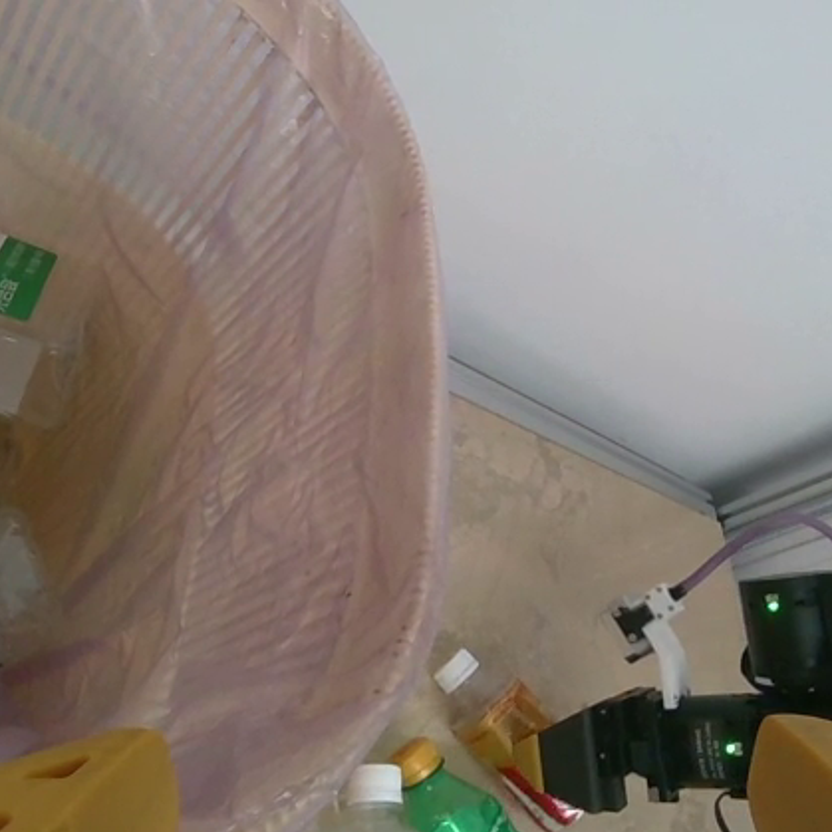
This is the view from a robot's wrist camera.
Q: Work out how far left or right the ribbed white cap seen at (463,664) is from the claw. Use mm. Reply in plain English.
A: Measured left/right from the fingertips, the ribbed white cap seen at (463,664) sits 7 mm right.
Q: how far do I still have to push forward to be even with the ribbed white cap seen at (463,664)
Use mm. Reply in plain English.
A: The along-axis distance from the fingertips to the ribbed white cap seen at (463,664) works out to 349 mm.
